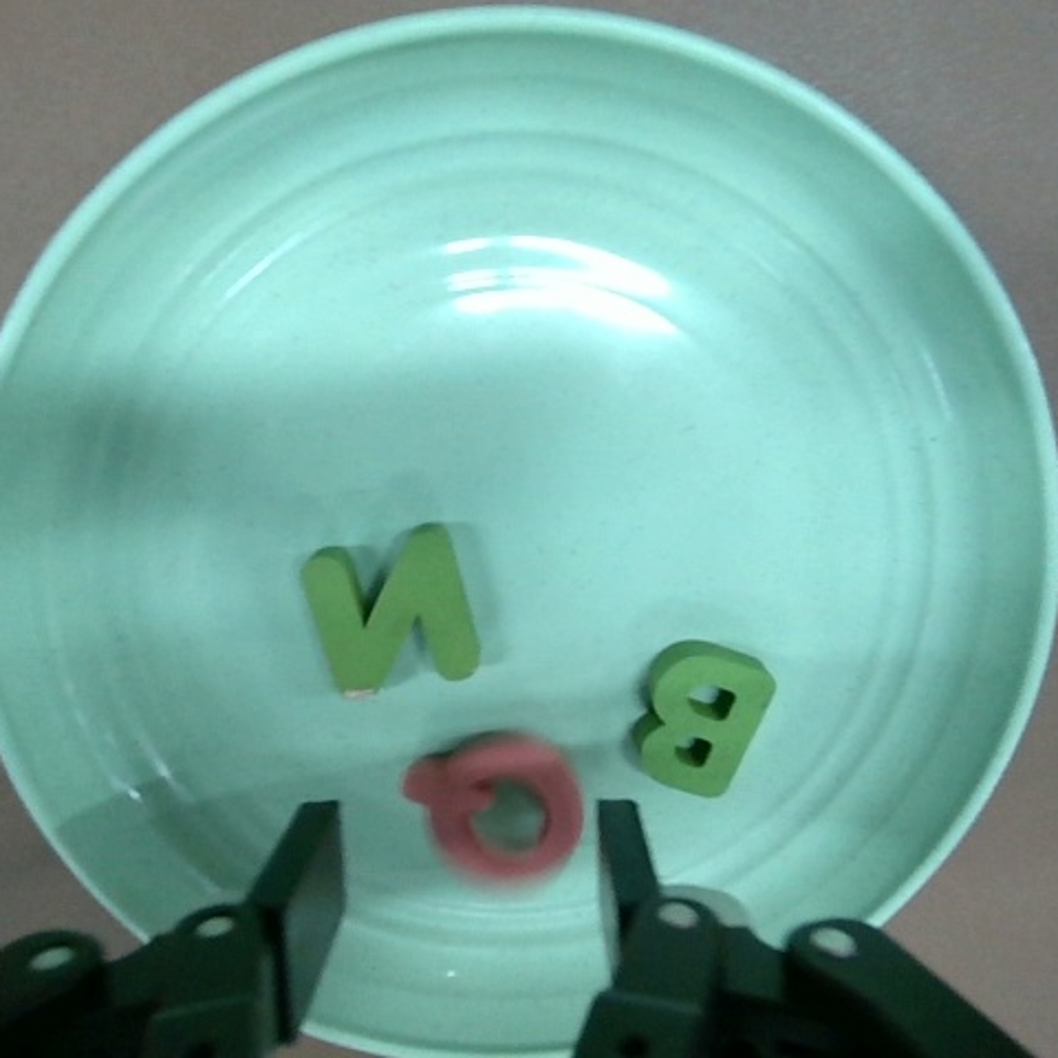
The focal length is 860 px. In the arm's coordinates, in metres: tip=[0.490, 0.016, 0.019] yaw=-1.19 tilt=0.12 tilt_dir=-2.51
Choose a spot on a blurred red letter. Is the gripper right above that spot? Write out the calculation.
Blurred red letter: at (501, 805)
Where the gripper would land: (468, 810)
Offset right in the image ≈ 0.007 m
Offset up in the image ≈ -0.002 m
Image right, in the arm's axes = (cos(yaw), sin(yaw)) = (cos(-1.19), sin(-1.19)) = (0.372, -0.928)
Image up, in the arm's axes = (-sin(yaw), cos(yaw)) = (0.928, 0.372)
Move = offset right × image right + offset up × image up = 0.007 × (0.372, -0.928) + (-0.002) × (0.928, 0.372) = (0.001, -0.007) m
Goal = tip + move = (0.490, 0.016) + (0.001, -0.007) = (0.491, 0.009) m
Length of the move = √(0.001² + (-0.007)²) = 0.007 m
Lined up (within 0.02 m)? 0.007 < 0.02, so yes
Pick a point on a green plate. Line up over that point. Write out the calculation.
Green plate: at (871, 331)
Where the gripper would land: (468, 810)
Offset right in the image ≈ 0.077 m
Offset up in the image ≈ 0.095 m
Image right, in the arm's axes = (cos(yaw), sin(yaw)) = (cos(-1.19), sin(-1.19)) = (0.372, -0.928)
Image up, in the arm's axes = (-sin(yaw), cos(yaw)) = (0.928, 0.372)
Move = offset right × image right + offset up × image up = 0.077 × (0.372, -0.928) + 0.095 × (0.928, 0.372) = (0.117, -0.036) m
Goal = tip + move = (0.490, 0.016) + (0.117, -0.036) = (0.607, -0.020) m
Length of the move = √(0.117² + (-0.036)²) = 0.122 m
Lined up before moving (within 0.02 m)? 0.122 ≥ 0.02, so no
